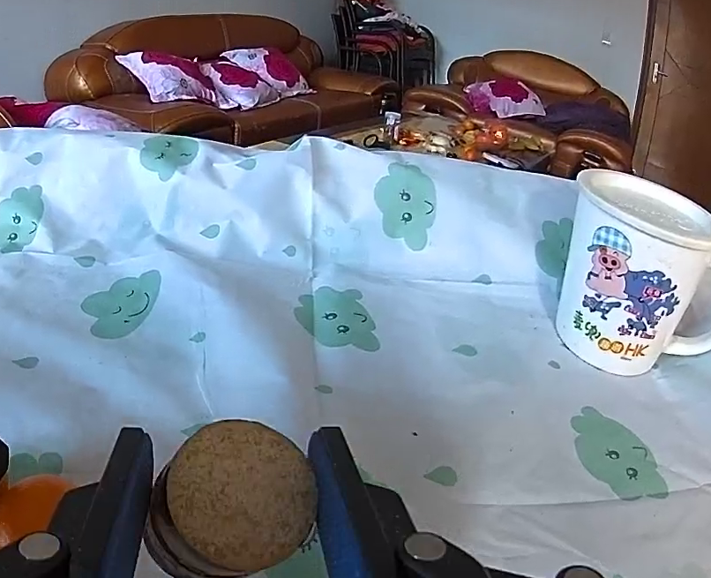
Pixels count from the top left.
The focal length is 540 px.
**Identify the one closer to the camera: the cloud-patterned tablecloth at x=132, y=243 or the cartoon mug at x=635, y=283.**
The cartoon mug.

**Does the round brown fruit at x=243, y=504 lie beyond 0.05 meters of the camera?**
Yes.

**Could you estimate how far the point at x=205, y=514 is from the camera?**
9.5 centimeters.

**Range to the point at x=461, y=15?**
390.2 centimeters.

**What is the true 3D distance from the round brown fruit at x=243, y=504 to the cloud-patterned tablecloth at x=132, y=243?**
28.8 centimeters.

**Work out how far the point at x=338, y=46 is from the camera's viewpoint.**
408.2 centimeters.

